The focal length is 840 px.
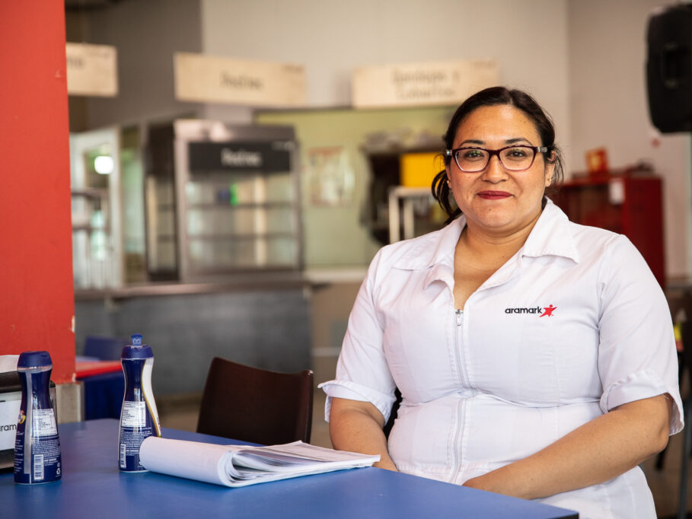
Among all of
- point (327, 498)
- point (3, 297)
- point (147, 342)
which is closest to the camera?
point (327, 498)

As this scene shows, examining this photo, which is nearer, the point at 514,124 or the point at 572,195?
the point at 514,124

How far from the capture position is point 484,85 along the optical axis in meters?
7.44

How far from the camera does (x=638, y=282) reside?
163 cm

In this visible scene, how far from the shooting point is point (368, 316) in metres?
1.91

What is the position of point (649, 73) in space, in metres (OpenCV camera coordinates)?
(1.92, -1.17, 5.24)

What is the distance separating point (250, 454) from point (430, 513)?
323 millimetres

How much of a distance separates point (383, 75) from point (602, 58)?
8.19 feet

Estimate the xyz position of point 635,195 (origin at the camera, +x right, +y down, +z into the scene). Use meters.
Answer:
(2.56, -0.56, 7.37)

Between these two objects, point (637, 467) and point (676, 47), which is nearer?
point (637, 467)

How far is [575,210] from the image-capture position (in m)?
8.11

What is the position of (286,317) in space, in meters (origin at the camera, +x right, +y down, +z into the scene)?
(-0.48, 0.47, 6.81)

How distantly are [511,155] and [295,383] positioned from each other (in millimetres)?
695

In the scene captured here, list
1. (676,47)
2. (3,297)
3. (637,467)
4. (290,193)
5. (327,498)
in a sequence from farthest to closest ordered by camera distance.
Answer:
(290,193) > (676,47) > (3,297) > (637,467) > (327,498)

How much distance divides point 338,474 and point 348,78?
291 inches

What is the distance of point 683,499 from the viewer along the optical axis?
3294 millimetres

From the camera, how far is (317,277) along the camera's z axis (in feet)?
24.1

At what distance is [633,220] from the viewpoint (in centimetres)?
736

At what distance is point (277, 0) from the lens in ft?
27.0

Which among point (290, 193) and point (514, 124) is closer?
point (514, 124)

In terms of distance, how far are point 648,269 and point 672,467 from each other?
3.11 metres

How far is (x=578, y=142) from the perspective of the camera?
28.7 ft

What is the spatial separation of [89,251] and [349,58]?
10.9 feet
